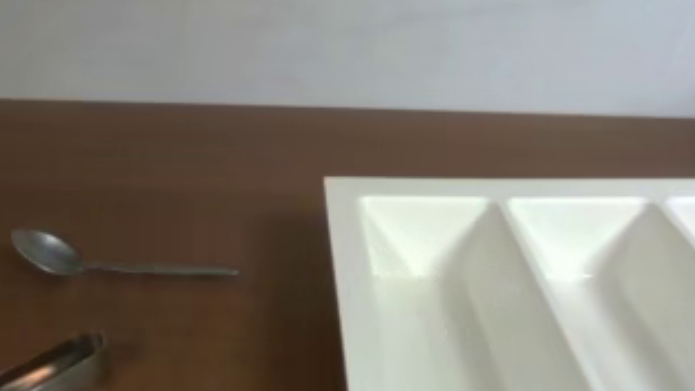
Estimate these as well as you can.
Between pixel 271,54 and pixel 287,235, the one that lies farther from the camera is pixel 271,54.
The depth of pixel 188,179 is 20.0 inches.
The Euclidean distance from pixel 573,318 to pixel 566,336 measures 3.5 inches.
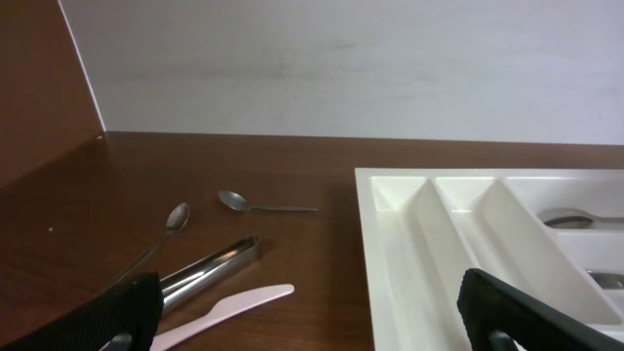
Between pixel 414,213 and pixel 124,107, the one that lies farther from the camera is pixel 124,107.
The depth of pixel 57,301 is 12.0 inches.
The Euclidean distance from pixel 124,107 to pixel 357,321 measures 25.2 inches.
